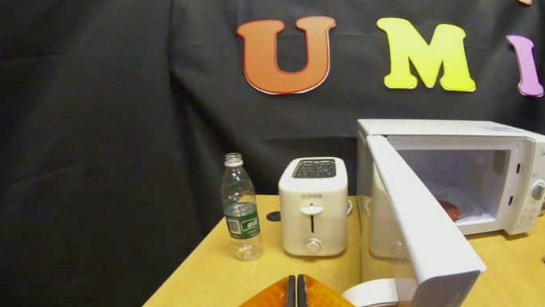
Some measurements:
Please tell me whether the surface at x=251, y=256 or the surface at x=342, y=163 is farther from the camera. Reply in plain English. The surface at x=342, y=163 is farther.
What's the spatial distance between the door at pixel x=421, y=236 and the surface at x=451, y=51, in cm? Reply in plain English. Somewhere around 86.6cm.
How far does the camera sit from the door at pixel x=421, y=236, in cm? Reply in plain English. Roughly 10.3cm.
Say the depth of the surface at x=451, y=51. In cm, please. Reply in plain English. About 63.4cm from the camera.
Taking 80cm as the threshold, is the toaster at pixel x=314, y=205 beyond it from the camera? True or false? false
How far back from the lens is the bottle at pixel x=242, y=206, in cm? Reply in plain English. 40.8cm from the camera.
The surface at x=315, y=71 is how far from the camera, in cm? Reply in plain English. Around 72.5cm.
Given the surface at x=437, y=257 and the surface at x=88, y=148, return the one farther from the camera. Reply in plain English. The surface at x=88, y=148 is deeper.
